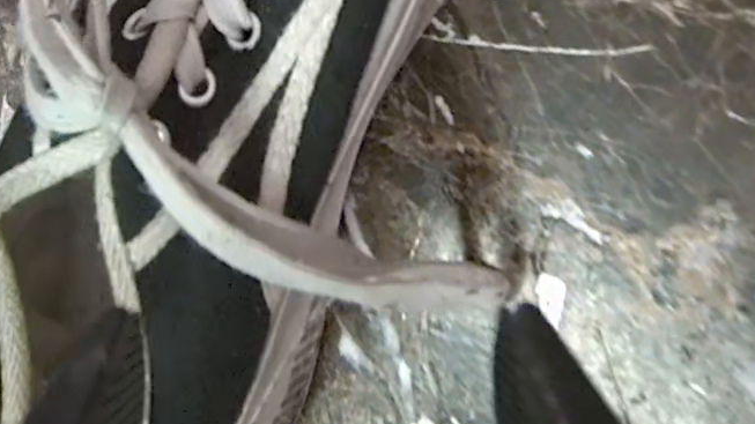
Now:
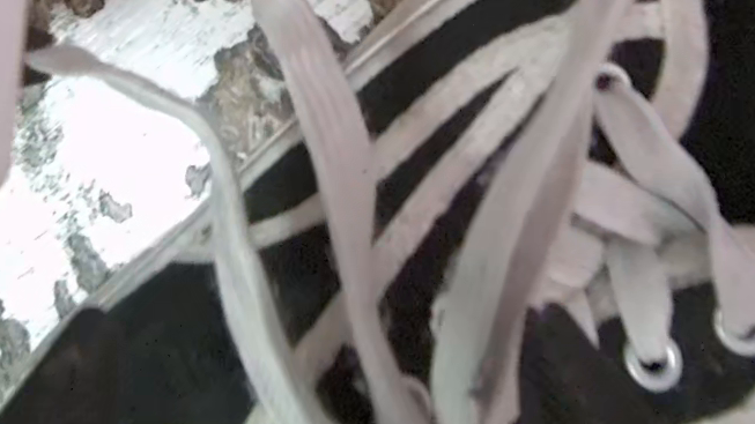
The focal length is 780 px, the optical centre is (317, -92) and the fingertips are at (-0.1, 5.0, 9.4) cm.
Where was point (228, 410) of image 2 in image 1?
[36, 143]
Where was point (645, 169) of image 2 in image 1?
out of view
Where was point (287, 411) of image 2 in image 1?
[40, 115]
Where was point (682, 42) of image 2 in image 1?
out of view
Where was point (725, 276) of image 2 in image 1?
out of view
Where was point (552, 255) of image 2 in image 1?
out of view
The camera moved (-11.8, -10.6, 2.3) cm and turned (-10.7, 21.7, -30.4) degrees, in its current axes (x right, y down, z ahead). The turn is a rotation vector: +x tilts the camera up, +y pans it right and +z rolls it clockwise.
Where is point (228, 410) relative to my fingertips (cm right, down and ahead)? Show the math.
Match in image 1: (36, 143)
Lens distortion: small
With the camera's turn undone = (36, 143) rotated by (10.7, -21.7, 30.4) degrees = (-418, -268)
Disparity in y = -268 − 410 = -678 px
Pixels from centre = -268 − (-92) = -176 px
Depth = (focal length × move down − pixels from centre × move ahead) ÷ disparity = (780 × (-10.6) − (-176) × 2.3) ÷ (-678) = (-8268 − (-404.8)) ÷ (-678) = -7863.2 ÷ (-678) = 11.6 cm
Right of the camera ≈ -1.3 cm
Down from the camera ≈ 7.0 cm
From the fingertips = (right, down, depth) − fingertips = (-1.3, 7.0, 11.6) − (-0.1, 5.0, 9.4) = (-1.2, 2.0, 2.2) cm
Would the fingertips close on that exact spot? no
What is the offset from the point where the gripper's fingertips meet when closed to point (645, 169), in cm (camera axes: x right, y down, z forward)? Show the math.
Match in image 1: out of view, so can't triangulate
Depth by eye ≈ 12.5 cm
Right of the camera ≈ 5.3 cm
Down from the camera ≈ 3.9 cm
From the fingertips = (right, down, depth) − fingertips = (5.3, 3.9, 12.5) − (-0.1, 5.0, 9.4) = (5.4, -1.1, 3.1) cm
Would the fingertips close on that exact spot? no
